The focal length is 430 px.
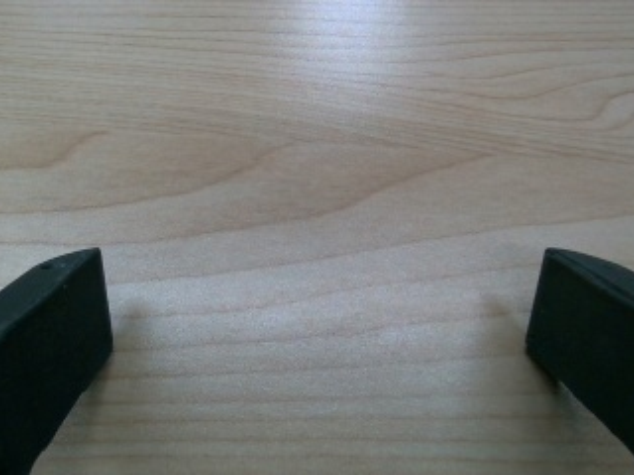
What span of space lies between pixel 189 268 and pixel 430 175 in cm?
6.7

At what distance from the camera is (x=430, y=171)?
0.386 feet

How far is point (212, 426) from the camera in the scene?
0.09 metres

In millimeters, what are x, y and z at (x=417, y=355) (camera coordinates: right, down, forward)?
(21, 26, 95)

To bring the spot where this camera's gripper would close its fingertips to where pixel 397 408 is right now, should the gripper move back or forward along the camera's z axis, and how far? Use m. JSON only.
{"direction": "back", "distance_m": 0.023}

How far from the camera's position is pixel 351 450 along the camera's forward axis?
8.6 centimetres

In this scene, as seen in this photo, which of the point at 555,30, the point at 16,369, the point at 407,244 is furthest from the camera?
the point at 555,30

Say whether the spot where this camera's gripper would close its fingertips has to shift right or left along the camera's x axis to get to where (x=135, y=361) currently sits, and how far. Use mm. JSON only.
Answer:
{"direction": "left", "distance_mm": 39}

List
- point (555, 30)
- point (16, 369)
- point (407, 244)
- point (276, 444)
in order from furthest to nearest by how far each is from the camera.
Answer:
point (555, 30), point (407, 244), point (276, 444), point (16, 369)

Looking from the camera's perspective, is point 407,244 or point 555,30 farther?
point 555,30

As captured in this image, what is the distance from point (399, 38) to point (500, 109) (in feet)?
0.13

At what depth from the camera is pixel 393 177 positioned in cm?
11.6

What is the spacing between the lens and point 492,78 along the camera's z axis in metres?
0.14

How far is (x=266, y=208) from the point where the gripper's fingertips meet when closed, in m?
0.02

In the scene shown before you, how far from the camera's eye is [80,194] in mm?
108

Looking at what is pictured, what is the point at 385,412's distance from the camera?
8.9cm

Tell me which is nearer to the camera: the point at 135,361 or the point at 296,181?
the point at 135,361

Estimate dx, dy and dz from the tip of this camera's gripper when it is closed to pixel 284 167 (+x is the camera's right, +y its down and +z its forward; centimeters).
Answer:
(-0.9, -2.5, 0.3)

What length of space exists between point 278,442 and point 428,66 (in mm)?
115

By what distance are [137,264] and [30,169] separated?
0.04 m

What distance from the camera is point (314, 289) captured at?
0.329 feet

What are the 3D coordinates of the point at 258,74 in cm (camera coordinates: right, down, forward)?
(-1.8, -5.0, 13.1)

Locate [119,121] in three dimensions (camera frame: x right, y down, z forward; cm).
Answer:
(-5.7, -3.3, 12.0)

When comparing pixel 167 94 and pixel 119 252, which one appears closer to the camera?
pixel 119 252

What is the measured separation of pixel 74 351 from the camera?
0.07 meters

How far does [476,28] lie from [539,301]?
102 mm

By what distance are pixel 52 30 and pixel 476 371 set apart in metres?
0.16
